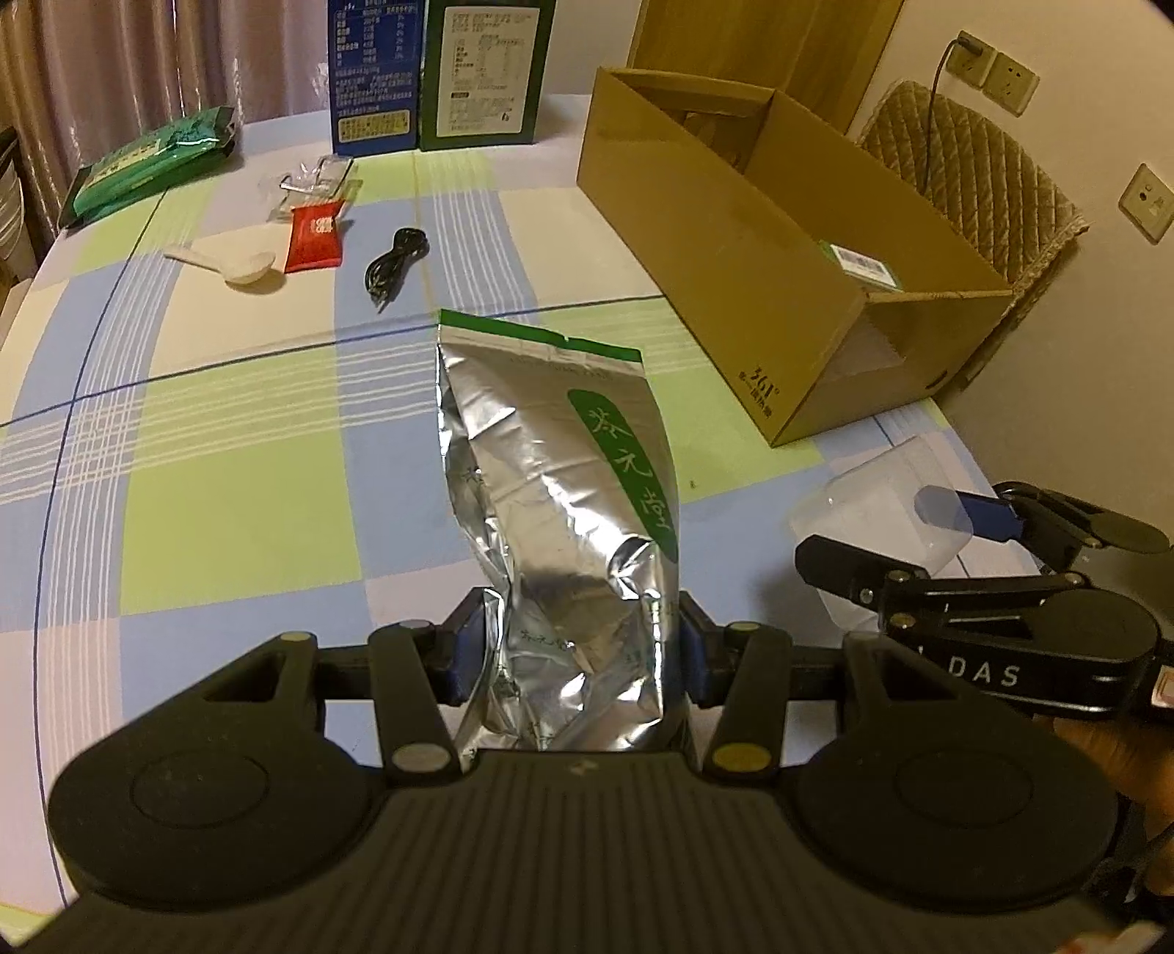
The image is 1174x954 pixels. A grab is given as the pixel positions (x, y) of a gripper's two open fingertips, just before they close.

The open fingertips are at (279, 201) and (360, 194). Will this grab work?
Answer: Yes

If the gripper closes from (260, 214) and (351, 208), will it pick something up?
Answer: Yes

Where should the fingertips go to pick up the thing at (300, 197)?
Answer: [[263, 219], [350, 208]]

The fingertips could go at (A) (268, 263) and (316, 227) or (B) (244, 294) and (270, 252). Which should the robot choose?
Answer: B

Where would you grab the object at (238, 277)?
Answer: [[228, 300], [280, 249]]

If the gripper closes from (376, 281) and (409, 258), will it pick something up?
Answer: No

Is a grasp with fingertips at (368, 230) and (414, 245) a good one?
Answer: No

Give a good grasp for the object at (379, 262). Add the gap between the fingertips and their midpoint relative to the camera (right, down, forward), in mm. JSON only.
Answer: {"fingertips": [[371, 258], [423, 274]], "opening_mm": 49, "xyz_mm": [-141, -154, 378]}

